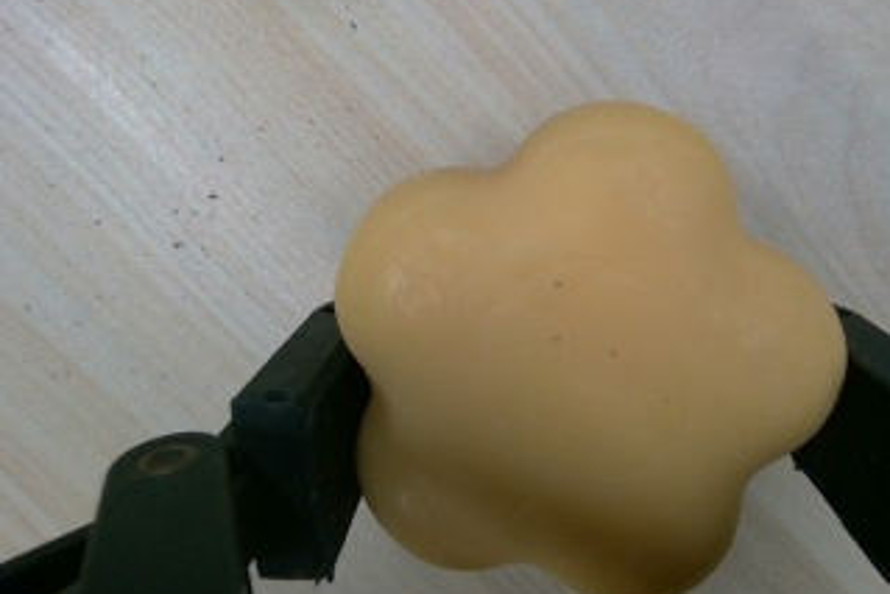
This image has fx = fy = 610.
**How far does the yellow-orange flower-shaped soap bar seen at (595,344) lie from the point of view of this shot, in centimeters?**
Maybe 6.8 cm.

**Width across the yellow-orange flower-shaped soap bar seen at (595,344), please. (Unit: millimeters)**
62 mm or so.

